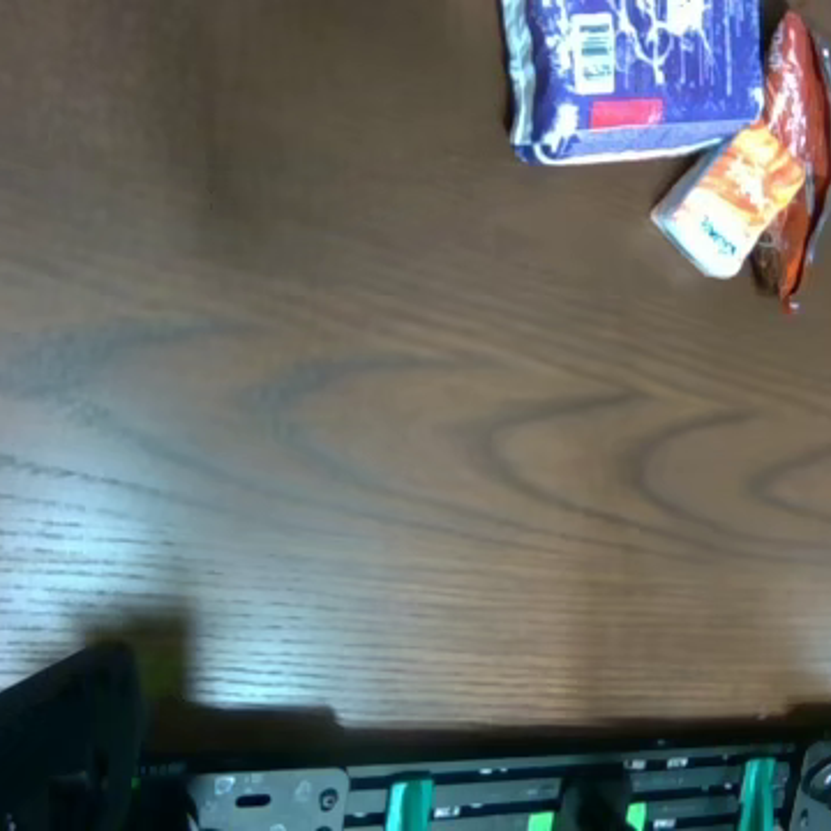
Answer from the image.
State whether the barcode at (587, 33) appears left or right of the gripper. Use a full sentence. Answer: To bring the tool in line with the barcode at (587, 33), nudge it right.
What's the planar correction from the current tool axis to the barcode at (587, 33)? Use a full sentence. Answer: The sideways and vertical offset from the gripper's axis to the barcode at (587, 33) is 4.1 cm right and 8.0 cm up.
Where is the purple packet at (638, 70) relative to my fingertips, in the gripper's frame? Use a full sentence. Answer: The fingertips will meet the purple packet at (638, 70) after a gripper-frame move of 6.6 cm right, 6.4 cm up and 31.2 cm forward.
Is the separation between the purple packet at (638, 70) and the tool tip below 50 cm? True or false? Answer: true
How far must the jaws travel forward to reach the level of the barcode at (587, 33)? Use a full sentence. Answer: The axial distance from the jaws to the barcode at (587, 33) is 30.9 cm.
